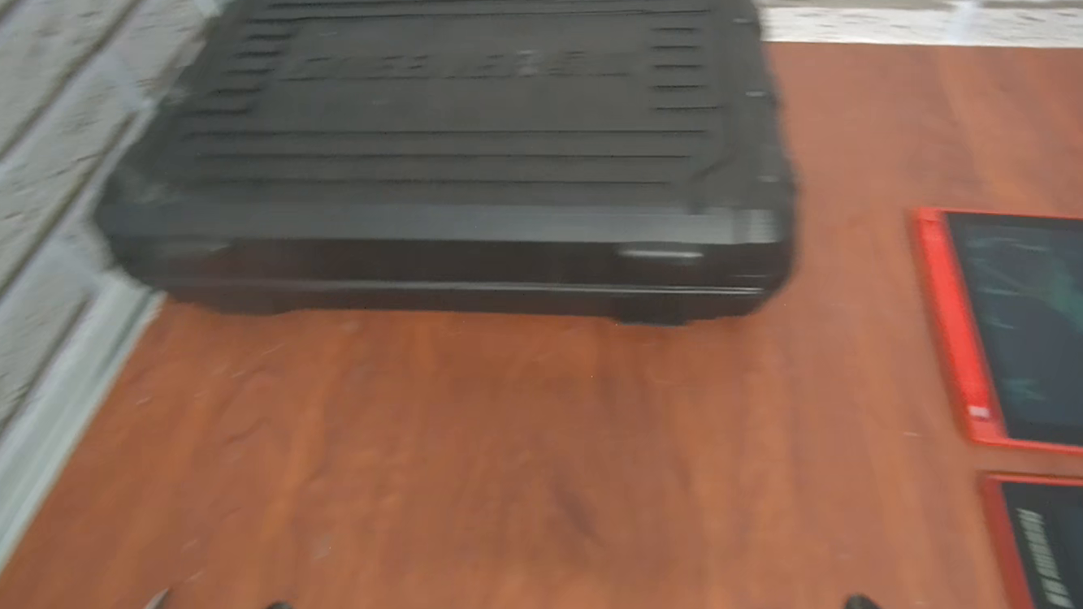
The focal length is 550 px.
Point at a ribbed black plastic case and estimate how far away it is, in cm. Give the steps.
Location: (448, 128)
Edges: (148, 125), (781, 125)
Span in pixels = 781 - 148 = 633 px
Actual span: about 35.1 cm
Distance from the camera = focal length * actual span / span in pixels = 550 * 35.1 / 633 = 30.5 cm
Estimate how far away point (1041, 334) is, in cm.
28.4
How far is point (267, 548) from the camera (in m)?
0.265
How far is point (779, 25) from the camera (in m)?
0.454
